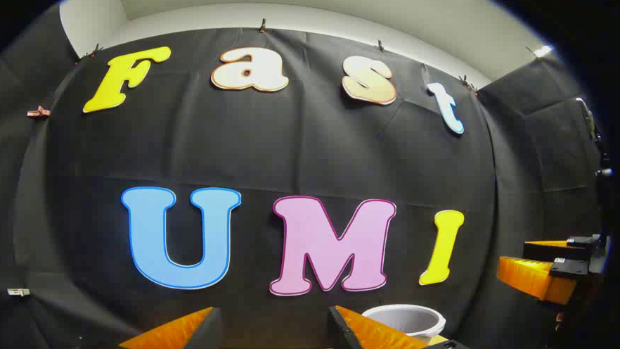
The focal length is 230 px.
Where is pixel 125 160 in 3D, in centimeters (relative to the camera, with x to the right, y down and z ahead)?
(-41.6, -5.9, 39.1)

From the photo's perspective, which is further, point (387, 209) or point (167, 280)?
point (387, 209)

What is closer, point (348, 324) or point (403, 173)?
point (348, 324)

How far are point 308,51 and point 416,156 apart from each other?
0.43 metres

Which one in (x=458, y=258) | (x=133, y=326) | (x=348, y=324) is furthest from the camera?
(x=458, y=258)

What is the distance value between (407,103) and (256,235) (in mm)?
581

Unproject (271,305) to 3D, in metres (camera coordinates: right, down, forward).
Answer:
(-0.078, 0.338, 0.426)

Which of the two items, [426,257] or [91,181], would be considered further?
[426,257]

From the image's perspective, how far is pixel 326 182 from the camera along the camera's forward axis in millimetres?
491

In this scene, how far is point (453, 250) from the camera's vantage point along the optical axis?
55.5 centimetres

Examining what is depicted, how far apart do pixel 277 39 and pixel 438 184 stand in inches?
25.18

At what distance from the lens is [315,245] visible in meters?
0.46

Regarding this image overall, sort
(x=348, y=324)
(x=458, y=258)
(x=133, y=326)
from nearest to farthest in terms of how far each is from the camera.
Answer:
(x=348, y=324) < (x=133, y=326) < (x=458, y=258)

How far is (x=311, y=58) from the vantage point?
0.55 m

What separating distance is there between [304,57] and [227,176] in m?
0.42

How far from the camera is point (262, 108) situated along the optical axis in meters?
0.49

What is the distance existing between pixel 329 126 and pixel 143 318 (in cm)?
71.0

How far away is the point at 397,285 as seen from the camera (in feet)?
1.63

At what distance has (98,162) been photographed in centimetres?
37.2

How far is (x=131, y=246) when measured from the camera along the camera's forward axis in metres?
0.35

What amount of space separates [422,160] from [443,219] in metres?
0.20

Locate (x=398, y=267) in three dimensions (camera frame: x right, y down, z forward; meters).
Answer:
(0.239, 0.258, 0.505)

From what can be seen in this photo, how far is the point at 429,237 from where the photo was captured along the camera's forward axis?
54.4 centimetres
